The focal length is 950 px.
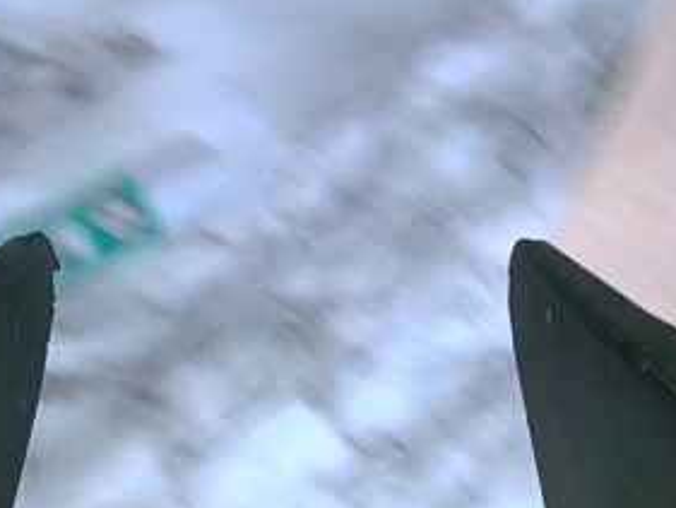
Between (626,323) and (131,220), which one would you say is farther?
(131,220)

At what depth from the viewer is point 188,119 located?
0.831ft

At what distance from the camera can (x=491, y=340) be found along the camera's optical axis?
11.29 inches

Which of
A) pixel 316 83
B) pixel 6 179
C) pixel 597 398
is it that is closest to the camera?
pixel 597 398

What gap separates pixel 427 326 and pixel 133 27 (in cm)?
11.9

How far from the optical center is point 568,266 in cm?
13.2

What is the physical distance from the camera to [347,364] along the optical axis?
27.5cm

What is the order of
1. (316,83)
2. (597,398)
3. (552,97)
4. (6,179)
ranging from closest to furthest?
(597,398), (6,179), (316,83), (552,97)

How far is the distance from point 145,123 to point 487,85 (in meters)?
0.101

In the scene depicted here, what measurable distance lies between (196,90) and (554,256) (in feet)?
0.465

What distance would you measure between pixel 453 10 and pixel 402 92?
29 mm

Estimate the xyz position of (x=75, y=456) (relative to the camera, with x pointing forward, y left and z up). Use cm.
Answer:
(25.6, 6.9, -5.3)

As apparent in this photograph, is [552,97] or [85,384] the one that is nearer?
[85,384]

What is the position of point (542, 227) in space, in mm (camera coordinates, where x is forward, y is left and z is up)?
(287, -62, 8)

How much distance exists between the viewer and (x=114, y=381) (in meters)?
0.257

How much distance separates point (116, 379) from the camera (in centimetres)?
25.7

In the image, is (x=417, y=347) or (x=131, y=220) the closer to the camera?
(x=131, y=220)

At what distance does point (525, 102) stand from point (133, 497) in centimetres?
15.8

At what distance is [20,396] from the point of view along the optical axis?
13.5cm

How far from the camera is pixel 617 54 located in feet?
0.944

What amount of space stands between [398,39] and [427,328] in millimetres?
84

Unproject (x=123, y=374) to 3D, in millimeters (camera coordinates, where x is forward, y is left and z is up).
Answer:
(257, 57, -32)

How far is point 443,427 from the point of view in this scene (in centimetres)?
28.6
